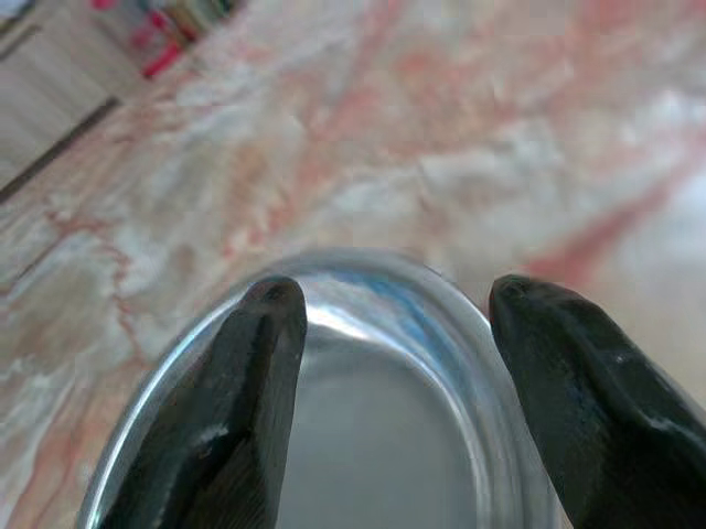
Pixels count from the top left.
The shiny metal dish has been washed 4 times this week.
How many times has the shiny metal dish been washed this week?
4 times
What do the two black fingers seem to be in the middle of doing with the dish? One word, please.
Grasping
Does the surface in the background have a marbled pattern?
Yes, it does.
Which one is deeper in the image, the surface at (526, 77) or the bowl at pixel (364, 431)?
the surface at (526, 77)
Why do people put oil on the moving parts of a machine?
Oil reduces friction, so the parts move smoothly and wear out more slowly.
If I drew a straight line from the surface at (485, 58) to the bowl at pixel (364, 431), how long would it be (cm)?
23.0 centimetres
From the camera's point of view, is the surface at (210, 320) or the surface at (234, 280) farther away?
the surface at (234, 280)
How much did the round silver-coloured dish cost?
Can't tell from the photo.
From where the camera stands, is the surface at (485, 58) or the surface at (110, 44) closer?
the surface at (485, 58)
